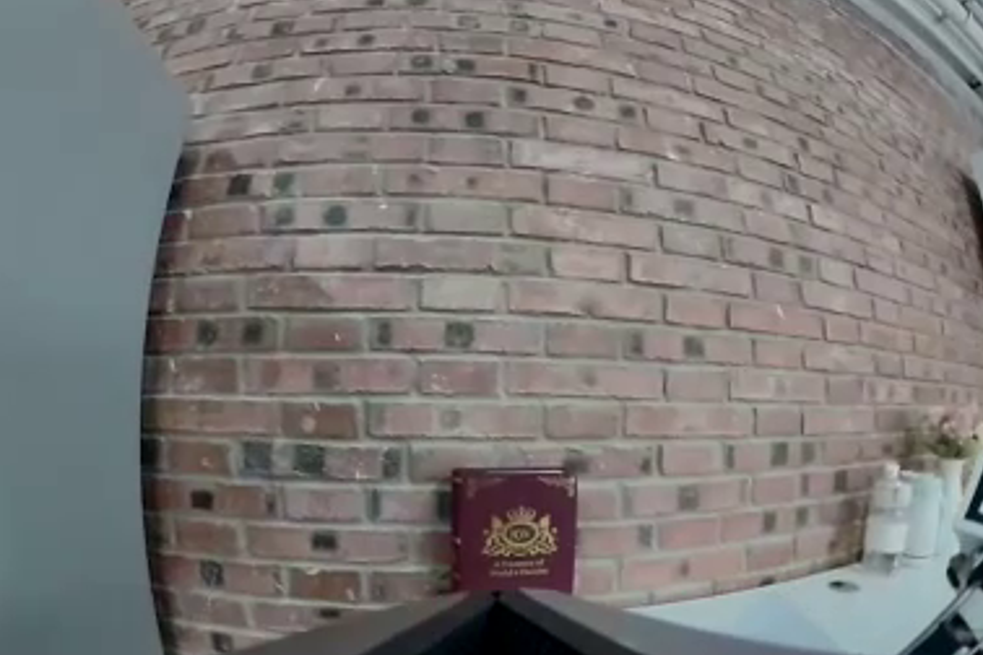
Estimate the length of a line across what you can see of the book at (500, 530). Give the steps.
Actual size ~ 15.6 cm
Opposite edges: (453, 530), (576, 530)
Size in the image = 576 - 453 = 123 px
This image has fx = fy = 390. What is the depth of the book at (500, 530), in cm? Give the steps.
Distance = focal length * actual size / size in the image = 390 * 15.6 / 123 = 49.5 cm
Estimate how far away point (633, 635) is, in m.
0.073
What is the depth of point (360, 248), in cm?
51.8
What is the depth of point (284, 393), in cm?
50.0
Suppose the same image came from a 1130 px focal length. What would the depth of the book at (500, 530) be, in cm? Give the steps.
Distance = focal length * actual size / size in the image = 1130 * 15.6 / 123 = 143.3 cm
